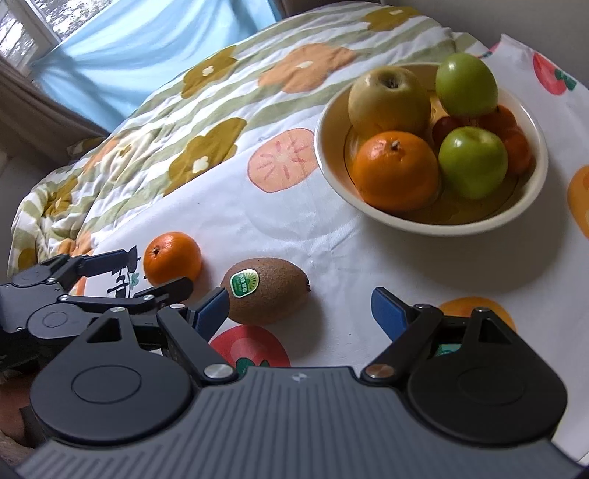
1. Which one is farther, camera-wise: pixel 490,167 or pixel 330,398?
Pixel 490,167
2. Say the depth of pixel 203,216. (Unit: cm)
27.4 cm
3. distance camera pixel 278,38
(Unit: cm)
84.4 cm
4. So is pixel 200,93 further from the camera than 50 cm, would you say?
Yes
5. Measure pixel 348,92 to pixel 330,398, straight line. (Unit: cm)
25.5 cm
